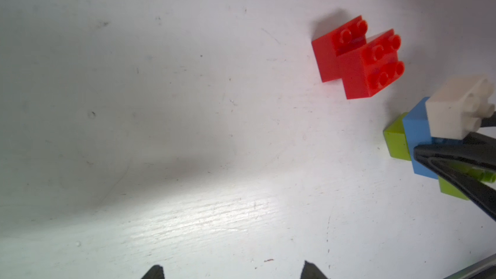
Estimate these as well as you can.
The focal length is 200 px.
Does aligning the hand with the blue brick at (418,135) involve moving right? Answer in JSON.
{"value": true}
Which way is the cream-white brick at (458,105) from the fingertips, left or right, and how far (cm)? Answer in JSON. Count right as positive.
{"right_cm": 15.6}
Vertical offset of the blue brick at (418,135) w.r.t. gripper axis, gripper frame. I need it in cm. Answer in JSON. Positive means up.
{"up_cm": 3.2}
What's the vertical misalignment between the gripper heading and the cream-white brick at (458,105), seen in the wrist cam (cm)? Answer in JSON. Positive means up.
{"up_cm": 6.0}
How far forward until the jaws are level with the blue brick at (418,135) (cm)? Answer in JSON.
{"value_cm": 9.7}
